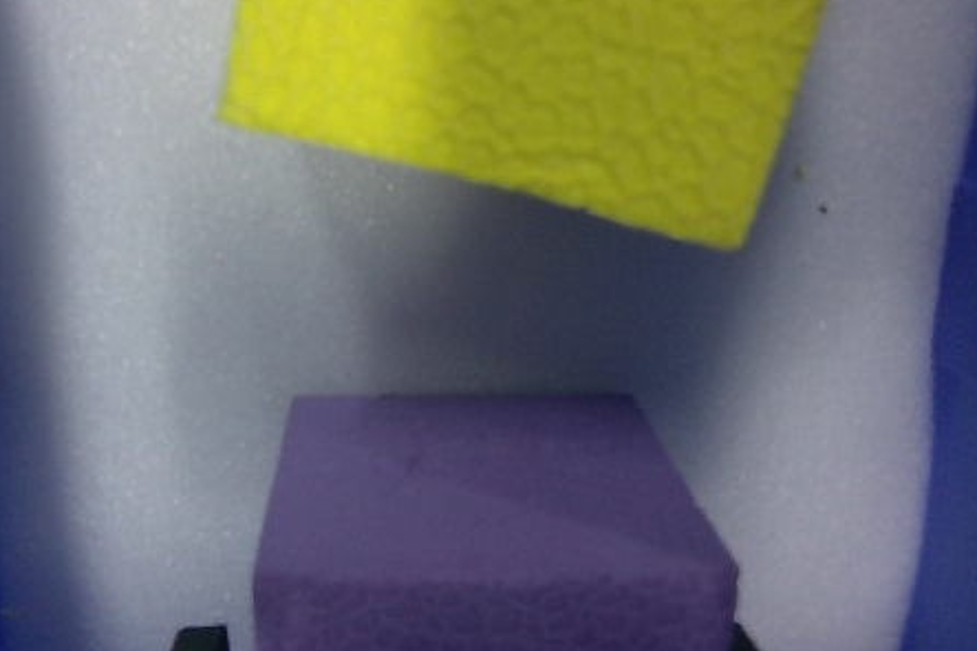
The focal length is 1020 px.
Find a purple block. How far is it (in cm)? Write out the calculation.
Location: (497, 583)
Edges: (256, 614), (731, 614)
Apparent size = 731 - 256 = 475 px
Real size ≈ 5.8 cm
Depth = focal length × real size / apparent size = 1020 × 5.8 / 475 = 12.5 cm
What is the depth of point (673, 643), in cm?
12.6
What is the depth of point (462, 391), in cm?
18.0
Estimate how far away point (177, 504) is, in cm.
18.5
